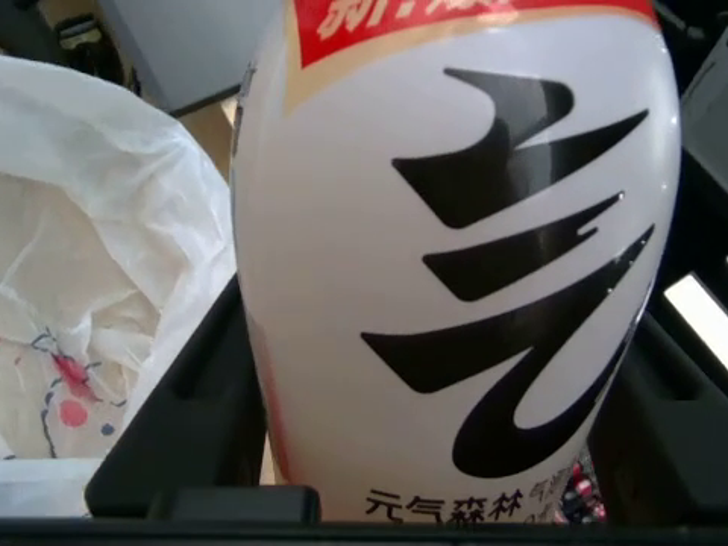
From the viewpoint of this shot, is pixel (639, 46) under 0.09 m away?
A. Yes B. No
A. Yes
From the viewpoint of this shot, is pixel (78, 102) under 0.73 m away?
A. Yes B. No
A. Yes
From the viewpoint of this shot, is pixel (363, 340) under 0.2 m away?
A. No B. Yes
B. Yes
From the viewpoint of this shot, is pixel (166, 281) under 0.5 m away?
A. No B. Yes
B. Yes
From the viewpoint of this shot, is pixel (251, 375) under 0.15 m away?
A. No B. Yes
B. Yes
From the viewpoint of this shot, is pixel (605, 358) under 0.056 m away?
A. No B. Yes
A. No
